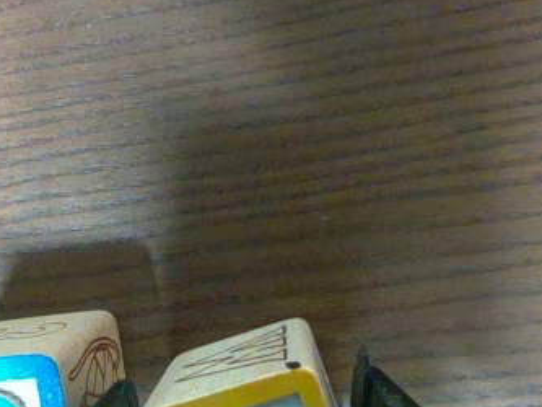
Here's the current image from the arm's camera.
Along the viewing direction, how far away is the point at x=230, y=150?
Approximately 107 millimeters.
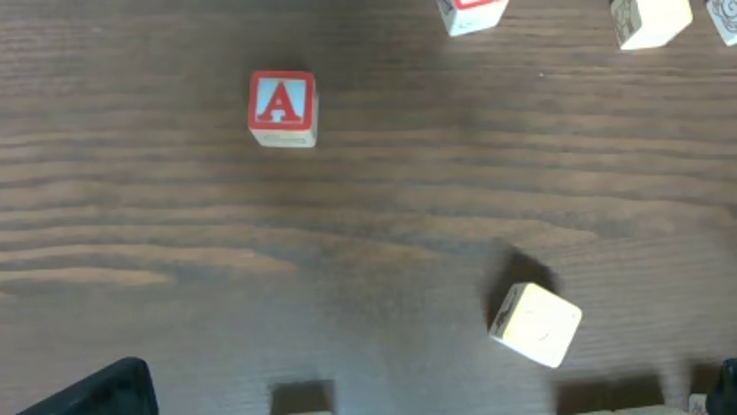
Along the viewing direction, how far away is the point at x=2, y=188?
Approximately 304 millimeters.
